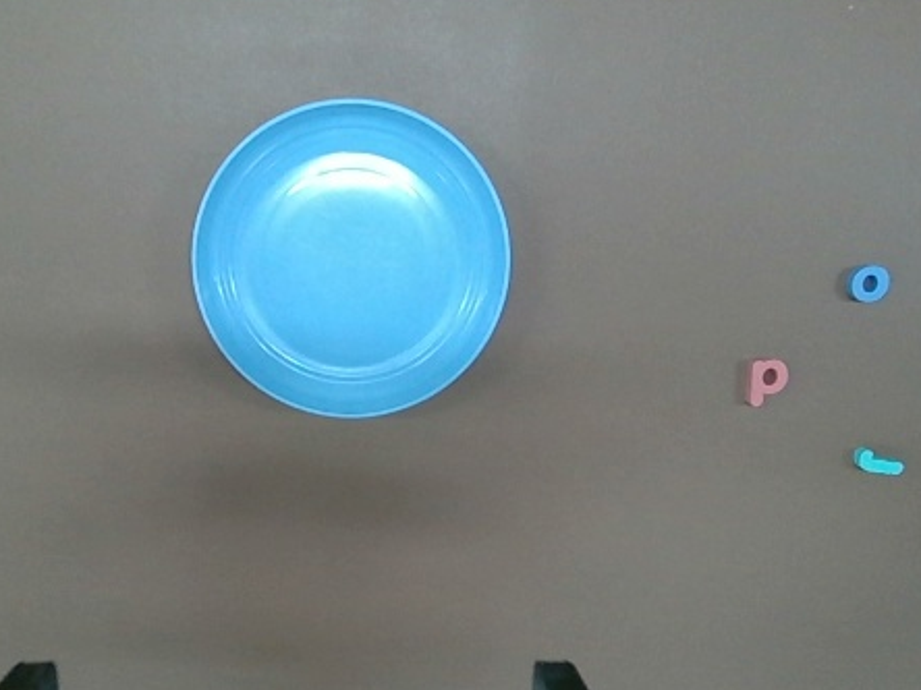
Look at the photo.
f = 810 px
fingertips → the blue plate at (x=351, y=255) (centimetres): 37.9
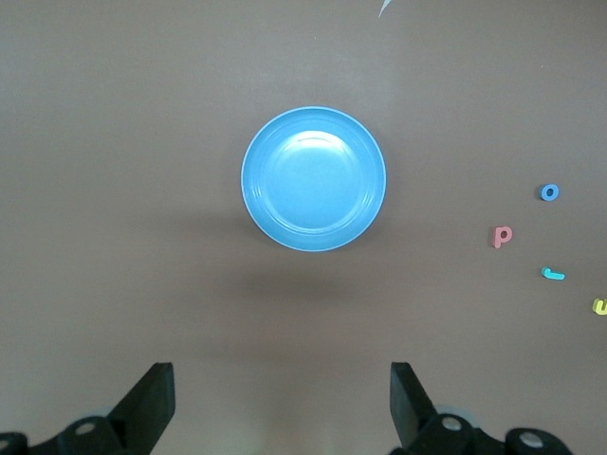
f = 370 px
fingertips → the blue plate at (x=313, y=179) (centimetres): 38.1
